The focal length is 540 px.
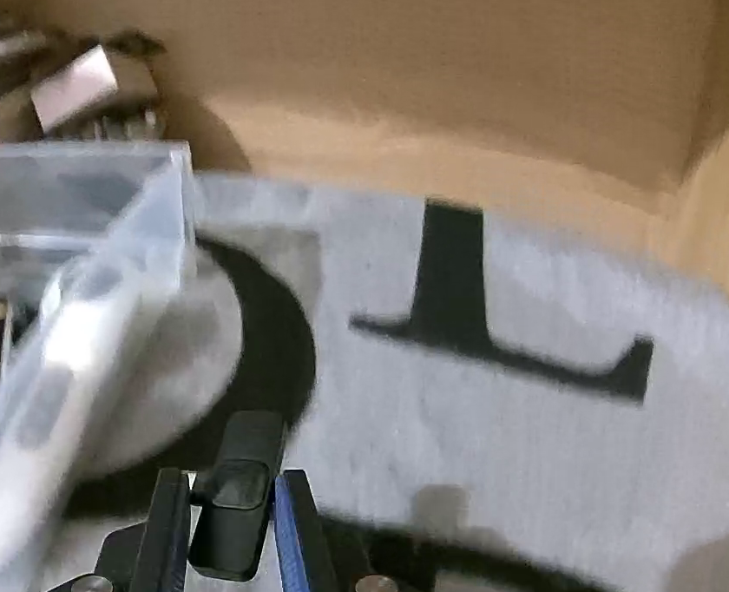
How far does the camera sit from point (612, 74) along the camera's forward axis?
1.149ft

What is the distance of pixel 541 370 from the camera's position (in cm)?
26.2

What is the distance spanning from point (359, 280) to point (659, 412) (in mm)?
181

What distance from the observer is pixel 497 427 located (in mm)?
230

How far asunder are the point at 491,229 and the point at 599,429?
16.0 cm

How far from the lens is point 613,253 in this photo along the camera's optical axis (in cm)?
33.9

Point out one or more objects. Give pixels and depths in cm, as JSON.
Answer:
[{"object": "grey mat", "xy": [545, 441], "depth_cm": 22.6}, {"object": "small black block", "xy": [237, 509], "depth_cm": 11.2}]

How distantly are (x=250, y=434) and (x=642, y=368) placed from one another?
236 mm

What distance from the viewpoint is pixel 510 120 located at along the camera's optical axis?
0.39 m

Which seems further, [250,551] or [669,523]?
[669,523]

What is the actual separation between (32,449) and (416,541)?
0.15 metres

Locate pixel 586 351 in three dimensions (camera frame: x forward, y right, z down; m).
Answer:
(0.278, 0.124, 0.027)

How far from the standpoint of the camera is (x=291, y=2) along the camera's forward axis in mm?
354

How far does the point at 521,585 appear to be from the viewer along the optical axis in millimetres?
169

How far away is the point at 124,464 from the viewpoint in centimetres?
18.7

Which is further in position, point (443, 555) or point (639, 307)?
point (639, 307)

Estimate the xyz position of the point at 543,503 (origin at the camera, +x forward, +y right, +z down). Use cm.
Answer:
(19.9, 7.7, 8.0)

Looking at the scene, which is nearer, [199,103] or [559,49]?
[559,49]
